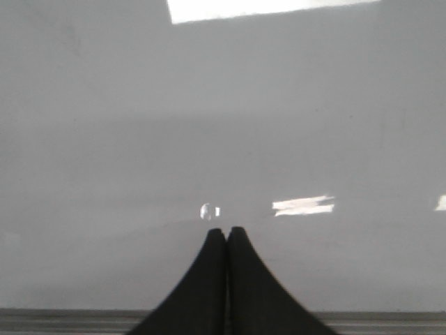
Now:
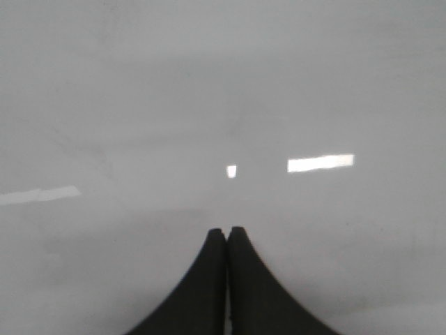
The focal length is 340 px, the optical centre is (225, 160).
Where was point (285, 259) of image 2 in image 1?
[252, 150]
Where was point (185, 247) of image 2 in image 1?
[149, 134]
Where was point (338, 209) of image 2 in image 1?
[308, 99]
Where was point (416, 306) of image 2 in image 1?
[385, 204]
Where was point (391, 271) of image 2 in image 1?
[359, 165]
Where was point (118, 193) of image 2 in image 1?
[85, 74]
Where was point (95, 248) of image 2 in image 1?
[54, 132]
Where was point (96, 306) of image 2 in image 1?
[46, 197]
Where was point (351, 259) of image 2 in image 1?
[319, 151]
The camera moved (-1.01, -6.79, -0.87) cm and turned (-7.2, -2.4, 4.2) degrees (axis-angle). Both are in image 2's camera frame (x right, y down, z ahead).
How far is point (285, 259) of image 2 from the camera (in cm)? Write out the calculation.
Match in image 1: (252, 150)
Lens distortion: small
Corrected for the turn = (252, 150) rotated by (7.2, 2.4, -4.2) degrees = (264, 104)
Parallax in y = 104 - 259 = -155 px
Pixels from centre = 104 - 160 = -56 px
Depth = (focal length * move down - pixels from centre * move ahead) / parallax = (340 * (-6.79) - (-56) * (-0.87)) / (-155) = (-2308.6 - 48.72) / (-155) = -2357.32 / (-155) = 15.2 cm
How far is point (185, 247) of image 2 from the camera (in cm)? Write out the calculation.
Match in image 1: (149, 134)
Lens distortion: small
Corrected for the turn = (149, 134) rotated by (7.2, 2.4, -4.2) degrees = (159, 96)
Parallax in y = 96 - 247 = -151 px
Pixels from centre = 96 - 160 = -64 px
Depth = (focal length * move down - pixels from centre * move ahead) / parallax = (340 * (-6.79) - (-64) * (-0.87)) / (-151) = (-2308.6 - 55.68) / (-151) = -2364.28 / (-151) = 15.7 cm
